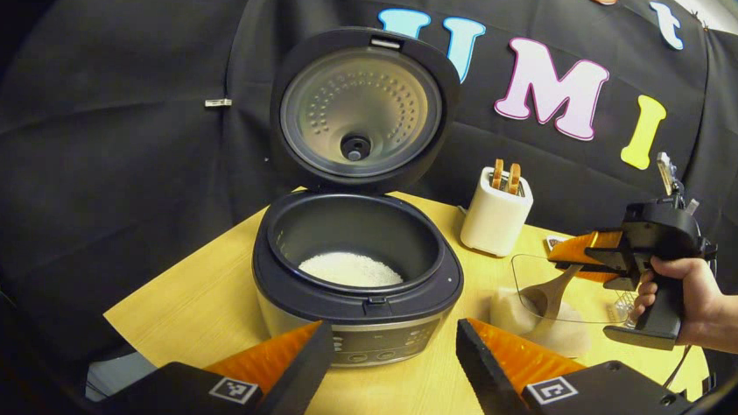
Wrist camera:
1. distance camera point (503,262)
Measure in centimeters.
54.8 cm.
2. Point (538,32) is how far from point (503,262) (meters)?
0.762 m.
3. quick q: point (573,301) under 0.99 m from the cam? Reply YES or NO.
YES.
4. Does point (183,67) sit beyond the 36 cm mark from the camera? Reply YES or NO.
YES.
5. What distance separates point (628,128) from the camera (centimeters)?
58.0 cm.
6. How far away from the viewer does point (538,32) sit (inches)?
22.1 in.
